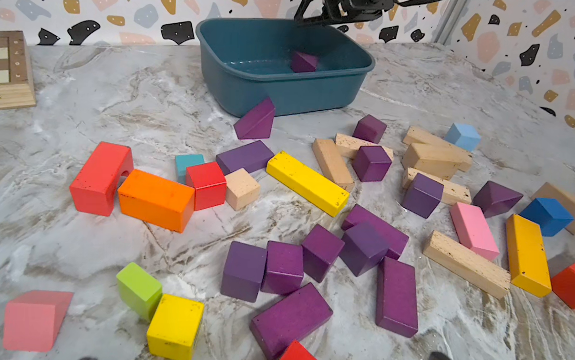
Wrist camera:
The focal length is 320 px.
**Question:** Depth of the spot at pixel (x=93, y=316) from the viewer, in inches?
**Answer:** 8.2

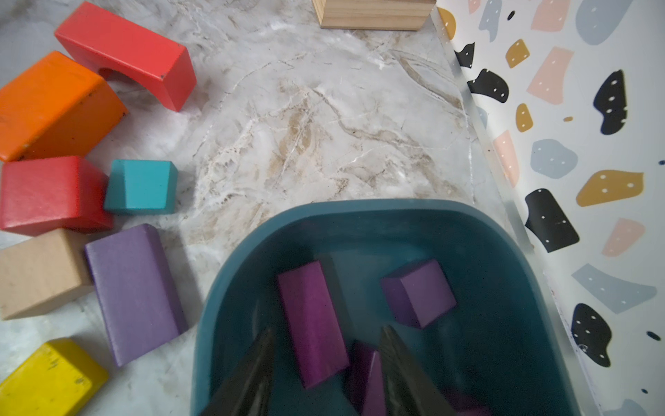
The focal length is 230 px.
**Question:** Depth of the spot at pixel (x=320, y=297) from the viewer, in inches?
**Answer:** 5.5

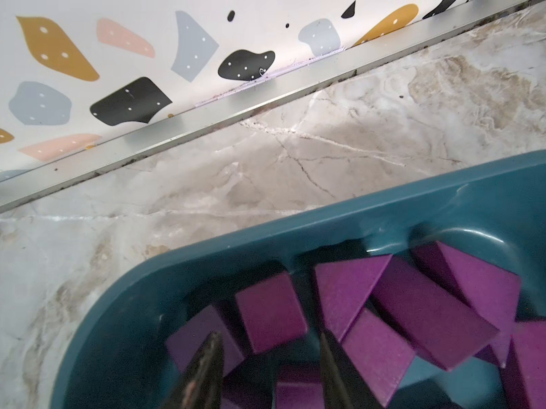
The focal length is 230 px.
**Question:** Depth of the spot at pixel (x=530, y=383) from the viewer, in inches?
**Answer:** 4.1

